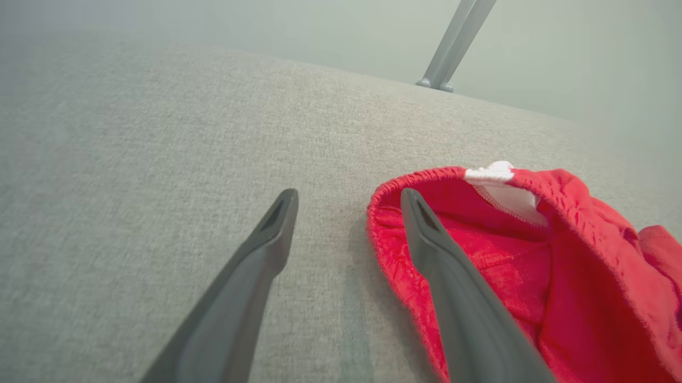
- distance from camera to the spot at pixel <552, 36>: 59.7 centimetres
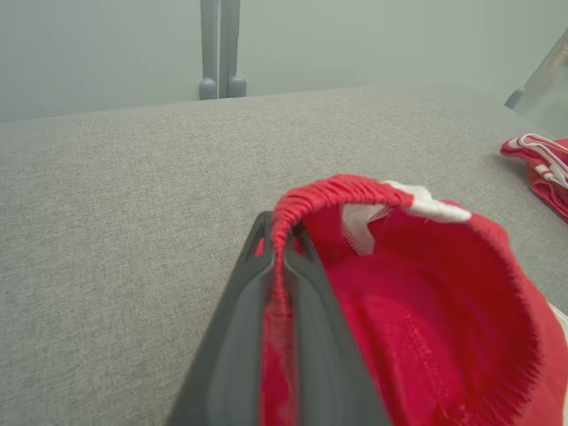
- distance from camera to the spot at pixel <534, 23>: 86.3 centimetres
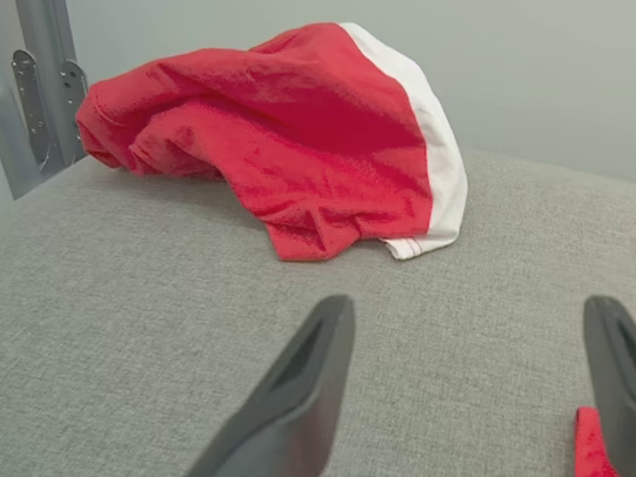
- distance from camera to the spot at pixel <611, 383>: 7.8 centimetres
